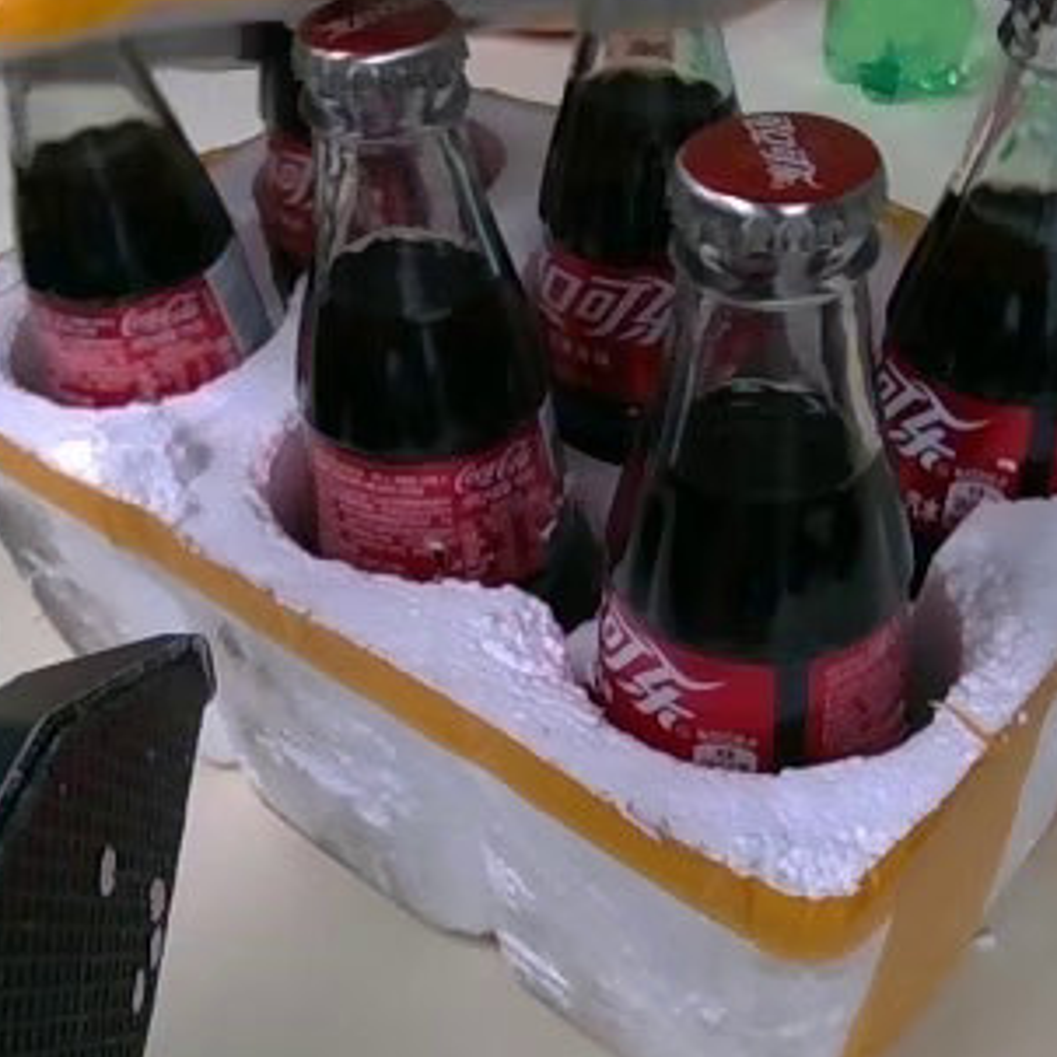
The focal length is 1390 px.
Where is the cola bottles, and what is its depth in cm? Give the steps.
Location: (761, 477)
Endpoints: (743, 117), (743, 771)
Apparent size = 771 - 117 = 654 px
Physical size: about 9.5 cm
Depth = focal length * physical size / apparent size = 1390 * 9.5 / 654 = 20.2 cm
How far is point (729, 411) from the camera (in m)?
0.186
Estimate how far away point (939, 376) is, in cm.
24.1
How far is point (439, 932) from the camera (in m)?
0.307
